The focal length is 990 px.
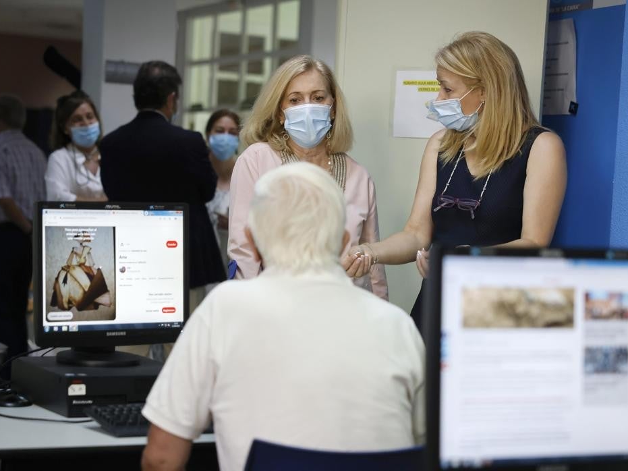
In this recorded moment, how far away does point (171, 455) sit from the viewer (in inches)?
71.6

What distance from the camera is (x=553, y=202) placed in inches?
109

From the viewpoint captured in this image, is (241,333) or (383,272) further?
(383,272)

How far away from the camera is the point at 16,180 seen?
5.34 metres

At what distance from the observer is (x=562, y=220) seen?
3.64 m

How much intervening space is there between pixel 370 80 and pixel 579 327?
7.54 ft

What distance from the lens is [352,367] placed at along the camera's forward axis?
1.68m

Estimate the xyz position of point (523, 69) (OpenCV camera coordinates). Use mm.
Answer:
(765, -606, 3580)

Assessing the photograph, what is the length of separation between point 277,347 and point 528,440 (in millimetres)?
448

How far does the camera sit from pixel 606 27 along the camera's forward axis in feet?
11.4

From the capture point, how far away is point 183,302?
279 centimetres

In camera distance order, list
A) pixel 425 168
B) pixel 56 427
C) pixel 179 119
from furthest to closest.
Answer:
pixel 179 119
pixel 425 168
pixel 56 427

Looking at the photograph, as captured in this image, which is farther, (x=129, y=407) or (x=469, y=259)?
(x=129, y=407)

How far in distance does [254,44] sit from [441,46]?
5191 mm

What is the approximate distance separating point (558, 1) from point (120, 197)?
6.34ft

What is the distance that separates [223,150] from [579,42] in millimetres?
2568

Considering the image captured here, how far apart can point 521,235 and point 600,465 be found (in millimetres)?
1332

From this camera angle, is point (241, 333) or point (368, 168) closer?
point (241, 333)

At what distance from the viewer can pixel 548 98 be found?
12.3 ft

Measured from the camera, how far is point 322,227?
175 centimetres

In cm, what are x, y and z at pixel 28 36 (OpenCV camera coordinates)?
(-423, -295, 1484)

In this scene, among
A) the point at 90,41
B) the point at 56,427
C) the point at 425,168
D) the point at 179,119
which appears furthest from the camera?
the point at 179,119

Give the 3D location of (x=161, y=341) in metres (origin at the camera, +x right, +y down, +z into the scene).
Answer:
(-0.42, 0.30, 2.77)
